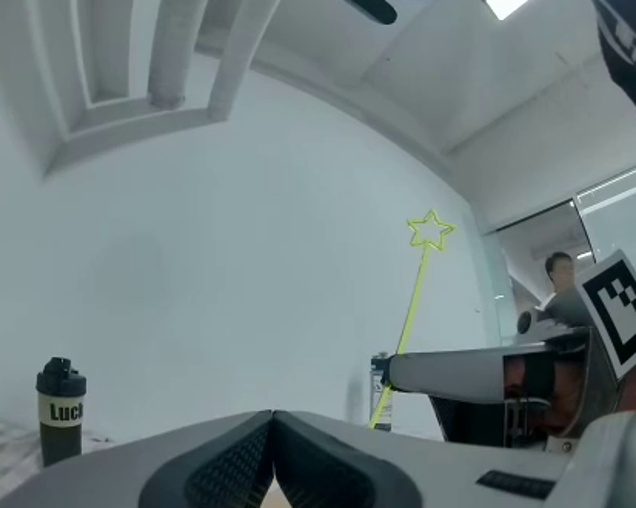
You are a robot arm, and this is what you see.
**Is the gap between the camera and the point at <433, 424> smaller than 48 centimeters?**
nope

**So how much further back is the point at <445, 325> than the point at <228, 116>, then?**
35.2 centimeters

**Which is farther from the spot the photo was taken from, the point at <319, 136> or the point at <222, 316>?**
the point at <319, 136>

**Find the distance between the point at <228, 116> and the point at <319, 136>.**
44.8 centimeters

